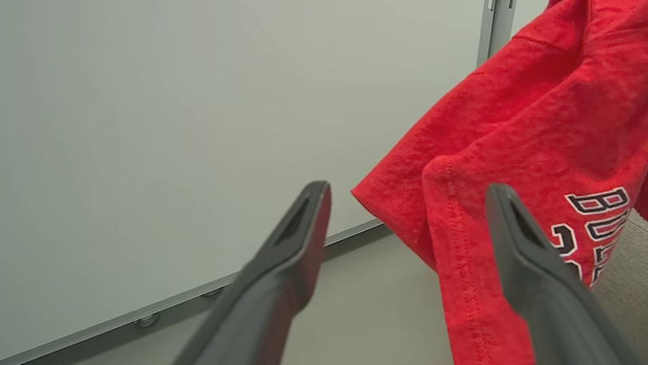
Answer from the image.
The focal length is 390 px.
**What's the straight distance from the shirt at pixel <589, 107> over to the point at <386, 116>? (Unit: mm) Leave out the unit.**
553

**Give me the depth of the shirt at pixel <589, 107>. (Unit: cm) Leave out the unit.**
14.8

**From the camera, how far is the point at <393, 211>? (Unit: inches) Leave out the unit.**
8.7

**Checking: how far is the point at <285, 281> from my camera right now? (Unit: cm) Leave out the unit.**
8.0

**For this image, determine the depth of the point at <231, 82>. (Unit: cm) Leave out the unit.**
55.7

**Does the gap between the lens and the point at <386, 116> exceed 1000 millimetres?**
no

